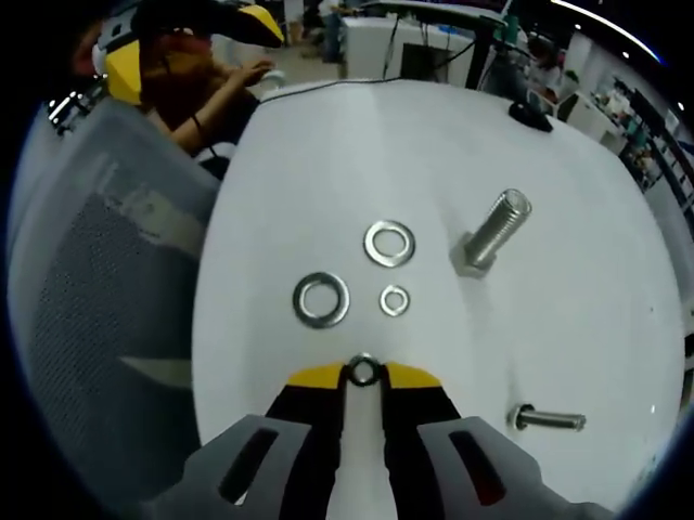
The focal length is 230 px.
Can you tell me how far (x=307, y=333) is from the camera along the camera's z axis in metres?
0.132

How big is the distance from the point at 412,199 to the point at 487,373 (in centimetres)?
13.9

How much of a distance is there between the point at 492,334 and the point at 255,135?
0.305 metres

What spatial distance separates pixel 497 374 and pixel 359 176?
0.607 feet

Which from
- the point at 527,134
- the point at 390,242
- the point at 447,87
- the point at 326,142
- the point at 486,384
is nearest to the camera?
the point at 486,384

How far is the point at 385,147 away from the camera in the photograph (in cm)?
20.4

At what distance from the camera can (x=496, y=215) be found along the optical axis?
0.102 meters

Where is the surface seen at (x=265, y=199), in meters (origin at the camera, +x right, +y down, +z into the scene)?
(-0.074, -0.055, 0.178)

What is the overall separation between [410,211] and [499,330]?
10.9cm

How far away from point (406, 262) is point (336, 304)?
53 millimetres

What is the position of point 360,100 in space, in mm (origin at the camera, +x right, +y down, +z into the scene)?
(9, -225, 256)

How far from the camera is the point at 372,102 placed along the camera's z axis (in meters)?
0.253

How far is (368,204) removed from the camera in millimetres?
172

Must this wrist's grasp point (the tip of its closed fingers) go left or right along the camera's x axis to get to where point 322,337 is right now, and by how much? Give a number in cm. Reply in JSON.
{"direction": "left", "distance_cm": 2.3}

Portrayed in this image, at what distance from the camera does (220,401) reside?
0.111 meters

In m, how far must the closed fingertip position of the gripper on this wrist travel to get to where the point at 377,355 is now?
0.014

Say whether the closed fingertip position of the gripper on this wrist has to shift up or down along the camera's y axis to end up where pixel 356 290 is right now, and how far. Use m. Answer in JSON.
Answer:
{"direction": "up", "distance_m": 0.046}

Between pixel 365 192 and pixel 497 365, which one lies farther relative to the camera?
pixel 365 192

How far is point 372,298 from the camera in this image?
0.461 ft

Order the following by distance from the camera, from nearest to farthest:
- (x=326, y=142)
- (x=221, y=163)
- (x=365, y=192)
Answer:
(x=365, y=192)
(x=326, y=142)
(x=221, y=163)

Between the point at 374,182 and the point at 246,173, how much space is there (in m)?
0.124

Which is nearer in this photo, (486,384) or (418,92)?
(486,384)

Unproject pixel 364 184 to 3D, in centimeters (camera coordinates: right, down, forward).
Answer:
(0.9, -6.6, 18.1)

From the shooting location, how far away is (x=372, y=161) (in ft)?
0.638

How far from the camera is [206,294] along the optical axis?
14.3 centimetres

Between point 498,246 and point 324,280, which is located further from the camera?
point 324,280

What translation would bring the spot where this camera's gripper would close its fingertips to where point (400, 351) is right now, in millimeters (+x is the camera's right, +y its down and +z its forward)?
(23, -11, 1)
